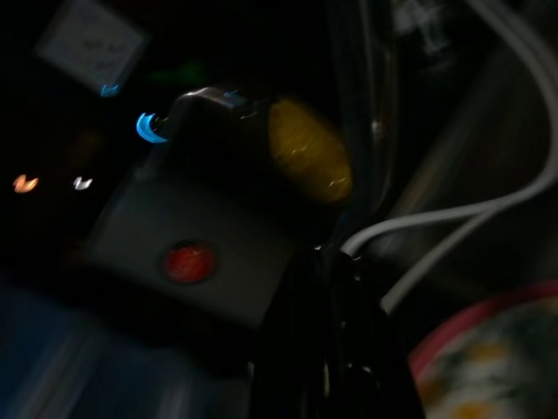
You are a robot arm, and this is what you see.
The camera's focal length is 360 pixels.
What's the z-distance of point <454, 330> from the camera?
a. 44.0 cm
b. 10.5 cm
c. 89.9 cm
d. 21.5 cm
d
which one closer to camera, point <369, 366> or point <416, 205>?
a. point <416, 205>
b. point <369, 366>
b
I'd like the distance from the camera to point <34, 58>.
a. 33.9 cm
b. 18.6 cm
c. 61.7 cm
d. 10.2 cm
a
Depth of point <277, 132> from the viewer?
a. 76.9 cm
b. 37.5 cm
b
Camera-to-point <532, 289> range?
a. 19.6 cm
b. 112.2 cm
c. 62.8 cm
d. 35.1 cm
a
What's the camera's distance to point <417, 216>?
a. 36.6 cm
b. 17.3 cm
a
